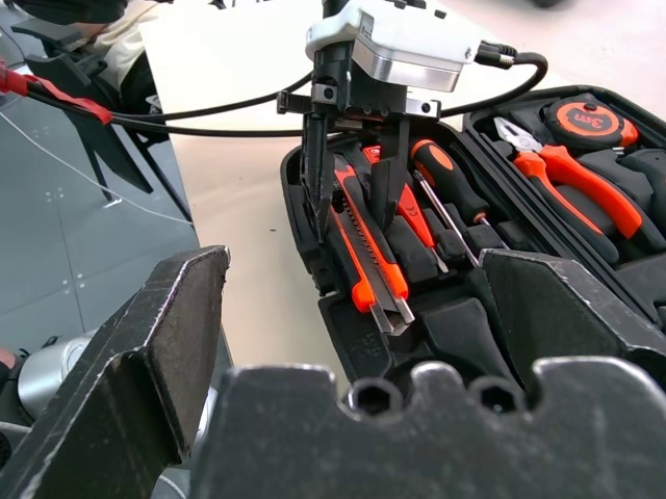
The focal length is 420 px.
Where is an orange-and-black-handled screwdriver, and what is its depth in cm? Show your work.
Position in the image: (442, 172)
Edge pixels: (436, 191), (461, 172)
Apparent span = sqrt((461 - 436)**2 + (191 - 172)**2) = 31 px
Actual span ~ 2.1 cm
Distance from the camera = focal length * actual span / apparent span = 420 * 2.1 / 31 = 28.5 cm
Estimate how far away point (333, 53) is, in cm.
20.8
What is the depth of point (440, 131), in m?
0.32
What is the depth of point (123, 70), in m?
0.94
